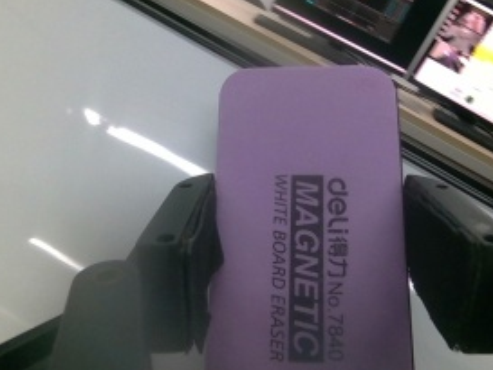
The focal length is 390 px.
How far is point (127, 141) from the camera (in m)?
0.13
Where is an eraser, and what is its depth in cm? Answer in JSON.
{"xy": [309, 329], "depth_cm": 8.9}
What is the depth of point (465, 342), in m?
0.07
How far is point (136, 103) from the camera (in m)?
0.13
